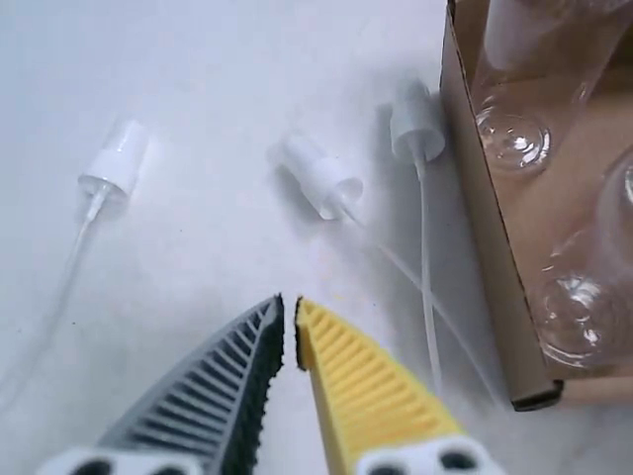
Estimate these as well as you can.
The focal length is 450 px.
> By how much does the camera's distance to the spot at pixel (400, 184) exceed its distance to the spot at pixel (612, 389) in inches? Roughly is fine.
4 inches
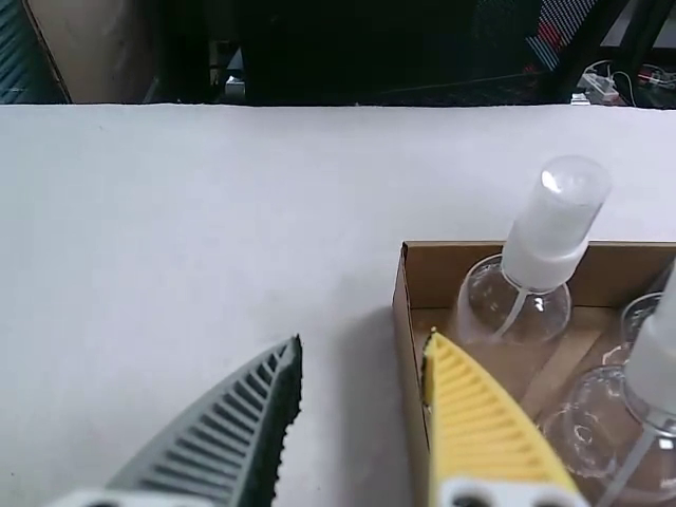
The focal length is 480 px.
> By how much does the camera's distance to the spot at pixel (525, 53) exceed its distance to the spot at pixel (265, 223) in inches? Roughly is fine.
11 inches
